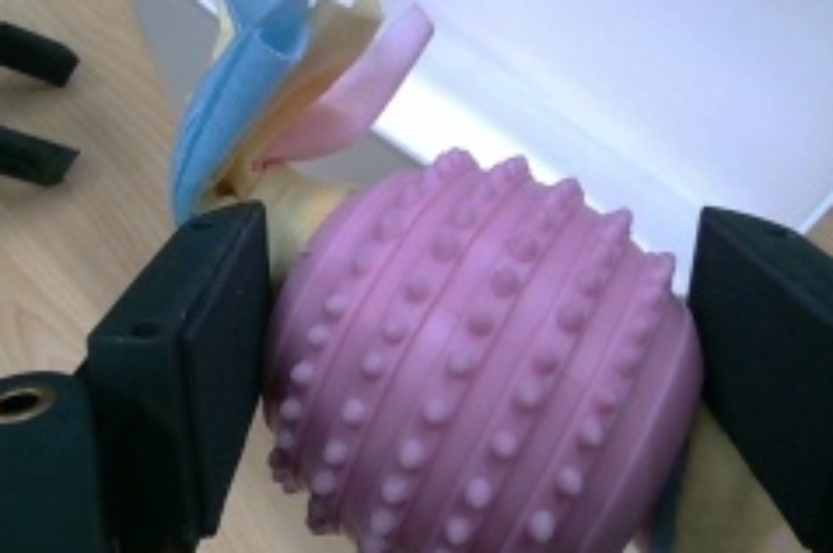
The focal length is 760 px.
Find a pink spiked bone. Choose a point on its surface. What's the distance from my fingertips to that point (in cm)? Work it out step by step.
Where the fingertips would meet: pixel (478, 278), depth ≈ 11.2 cm
Pink spiked bone: pixel (484, 376), depth ≈ 8.3 cm
Forward = object depth - fingertip depth = 8.3 - 11.2 = -2.9 cm
Right of the fingertips ≈ -0.2 cm
Down from the fingertips ≈ 0.9 cm
Distance = √(forward² + right² + down²) = √((-2.9)² + (-0.2)² + 0.9²) = 3.0 cm
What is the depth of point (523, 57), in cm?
39.4
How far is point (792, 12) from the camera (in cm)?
28.2
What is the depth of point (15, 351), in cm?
31.9
